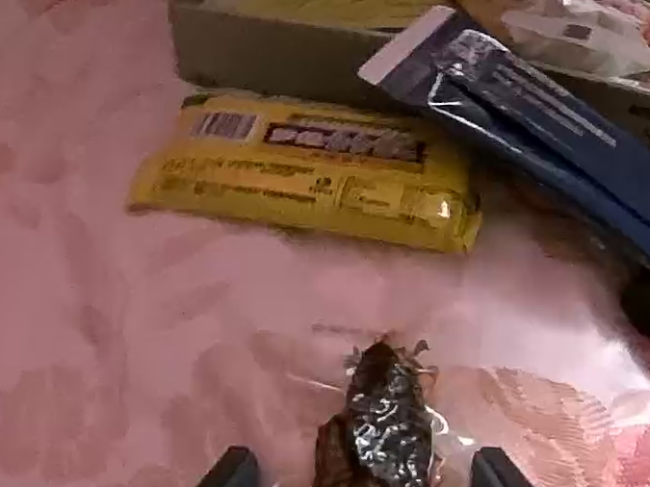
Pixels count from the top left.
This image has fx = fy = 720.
**Question:** Picture this frame reflected across its vertical center line. On which side of the dark vacuum-packed meat snack, left or right, does the blue pack at pixel <553, 119> land?
**Answer:** left

**Question:** In a left-right mirrored copy of the photo, which side of the blue pack at pixel <553, 119> is the yellow bar pack at pixel <302, 187> on, left or right?
**Answer:** right

**Question:** Under the rule 'ignore the yellow bar pack at pixel <302, 187> unless it is the nearer of it and the dark vacuum-packed meat snack to the lens', is the yellow bar pack at pixel <302, 187> ignored?
**Answer:** yes

**Question:** If they were exactly equal in size, which would fill less of the frame: the dark vacuum-packed meat snack or the yellow bar pack at pixel <302, 187>?
**Answer:** the yellow bar pack

